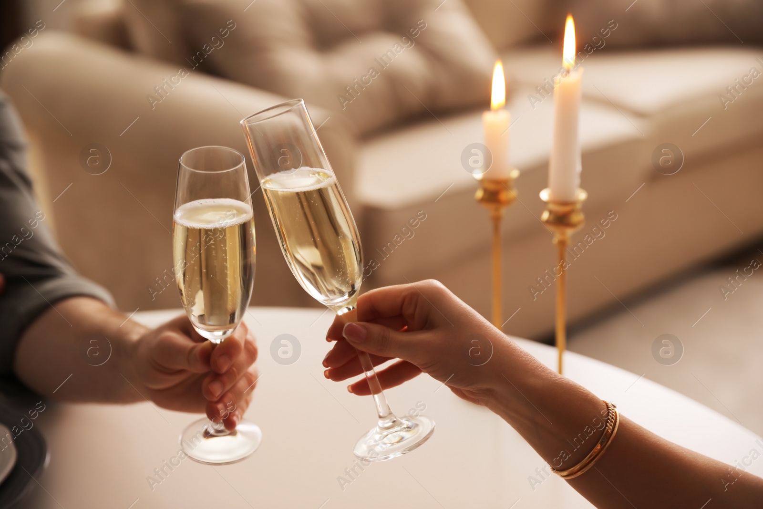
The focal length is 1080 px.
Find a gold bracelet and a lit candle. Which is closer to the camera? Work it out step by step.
Gold bracelet: pixel (598, 447), depth ≈ 80.8 cm
Lit candle: pixel (567, 126), depth ≈ 90.1 cm
Comparison: 80.8 < 90.1
Closer: gold bracelet
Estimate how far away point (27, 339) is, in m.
1.01
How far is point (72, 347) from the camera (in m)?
1.00
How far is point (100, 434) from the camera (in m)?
0.90
